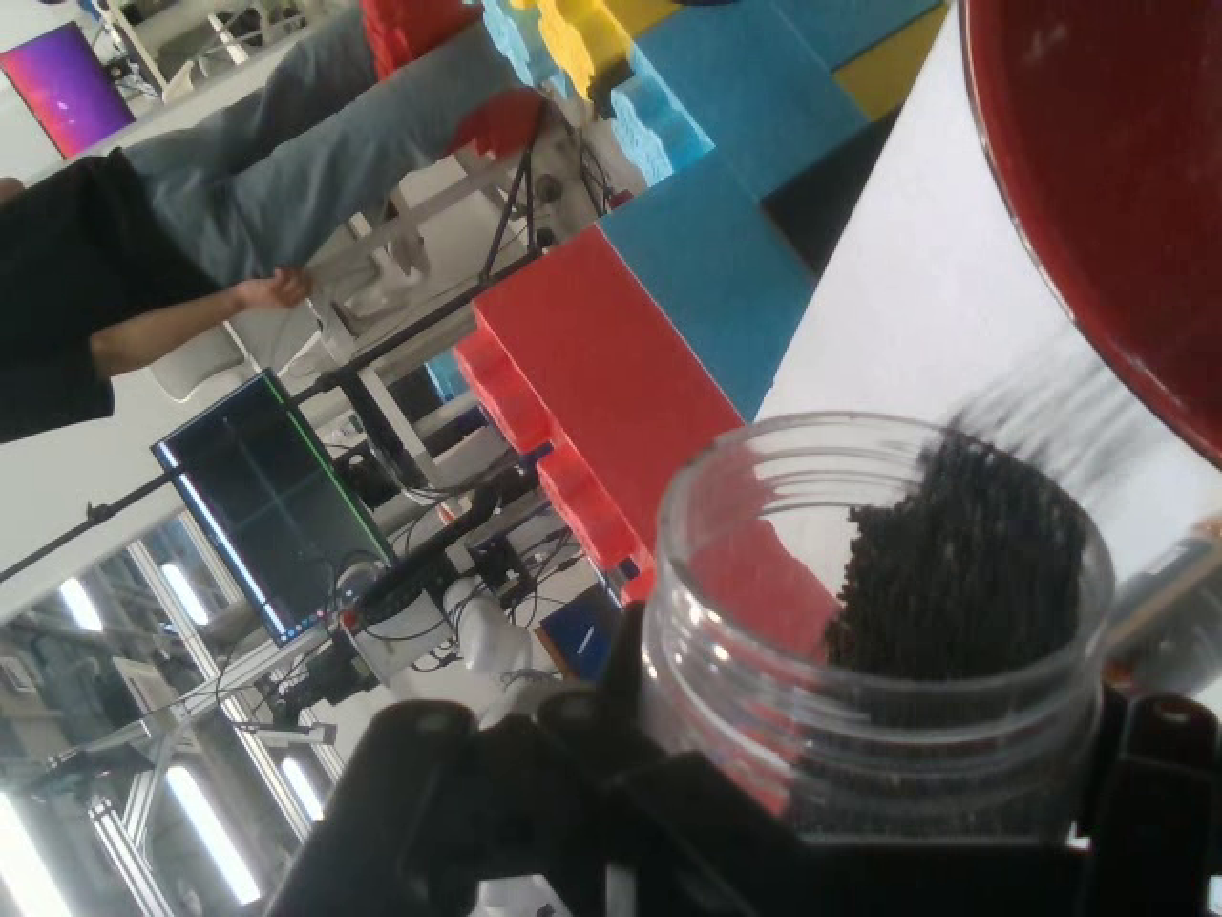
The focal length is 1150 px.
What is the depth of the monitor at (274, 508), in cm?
221.8
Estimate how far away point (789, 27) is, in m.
1.122
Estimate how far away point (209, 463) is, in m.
2.316
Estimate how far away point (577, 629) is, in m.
3.740
